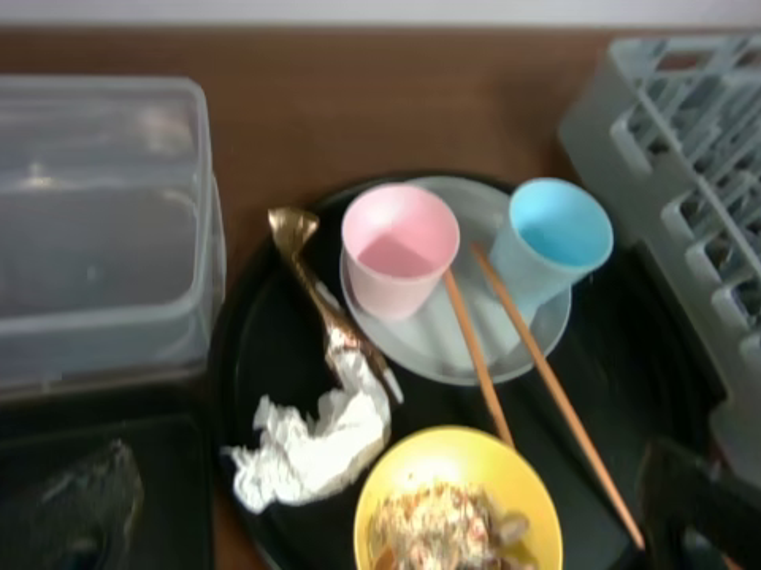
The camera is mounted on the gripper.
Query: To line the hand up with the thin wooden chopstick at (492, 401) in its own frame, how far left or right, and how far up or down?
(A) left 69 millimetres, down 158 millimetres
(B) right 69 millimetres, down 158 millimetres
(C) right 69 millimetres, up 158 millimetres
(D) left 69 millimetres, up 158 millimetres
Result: B
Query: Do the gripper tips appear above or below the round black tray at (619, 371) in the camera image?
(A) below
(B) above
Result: A
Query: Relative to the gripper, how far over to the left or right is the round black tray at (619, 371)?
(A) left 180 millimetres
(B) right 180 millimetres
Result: B
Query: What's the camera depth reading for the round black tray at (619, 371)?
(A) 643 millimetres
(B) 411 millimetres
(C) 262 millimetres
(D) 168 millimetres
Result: B
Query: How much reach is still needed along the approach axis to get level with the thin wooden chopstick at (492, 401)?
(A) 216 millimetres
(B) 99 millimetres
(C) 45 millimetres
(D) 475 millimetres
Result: A
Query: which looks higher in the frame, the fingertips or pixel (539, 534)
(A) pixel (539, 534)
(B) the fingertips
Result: B
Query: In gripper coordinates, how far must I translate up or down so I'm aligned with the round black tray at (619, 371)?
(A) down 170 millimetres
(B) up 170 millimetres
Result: A
